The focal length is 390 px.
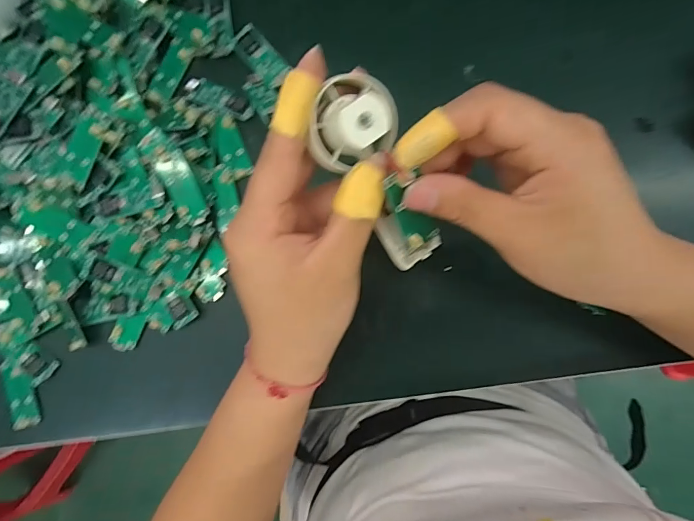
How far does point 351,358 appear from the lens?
31.4 centimetres

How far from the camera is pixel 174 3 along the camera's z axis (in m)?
0.28

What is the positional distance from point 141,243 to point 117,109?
89 millimetres

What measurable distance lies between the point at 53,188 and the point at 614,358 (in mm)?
380

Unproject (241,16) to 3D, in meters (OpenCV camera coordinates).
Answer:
(-0.076, -0.175, 0.281)

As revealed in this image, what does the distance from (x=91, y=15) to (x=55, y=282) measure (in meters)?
0.18

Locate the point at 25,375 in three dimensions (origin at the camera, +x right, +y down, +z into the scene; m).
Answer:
(-0.232, 0.083, 0.282)

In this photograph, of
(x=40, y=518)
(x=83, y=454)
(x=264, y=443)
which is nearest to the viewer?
(x=264, y=443)

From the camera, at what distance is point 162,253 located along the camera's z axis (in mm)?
272

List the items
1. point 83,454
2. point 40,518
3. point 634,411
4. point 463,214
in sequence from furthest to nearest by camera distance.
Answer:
point 40,518 → point 83,454 → point 634,411 → point 463,214

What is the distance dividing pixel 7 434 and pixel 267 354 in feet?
0.81

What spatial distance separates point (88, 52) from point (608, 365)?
407mm

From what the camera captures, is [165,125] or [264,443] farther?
[165,125]

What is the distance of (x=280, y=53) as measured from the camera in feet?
0.93

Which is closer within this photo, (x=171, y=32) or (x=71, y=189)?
(x=71, y=189)

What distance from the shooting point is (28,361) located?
0.28 m

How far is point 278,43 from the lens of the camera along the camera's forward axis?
0.925ft

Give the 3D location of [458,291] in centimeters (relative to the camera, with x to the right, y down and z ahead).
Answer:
(9.1, 2.5, 32.0)

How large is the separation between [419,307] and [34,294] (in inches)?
11.29

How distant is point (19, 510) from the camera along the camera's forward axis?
2.985 ft

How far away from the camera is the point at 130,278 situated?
27.2 centimetres

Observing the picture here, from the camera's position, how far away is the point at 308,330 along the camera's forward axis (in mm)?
175

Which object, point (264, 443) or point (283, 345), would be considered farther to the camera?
point (264, 443)
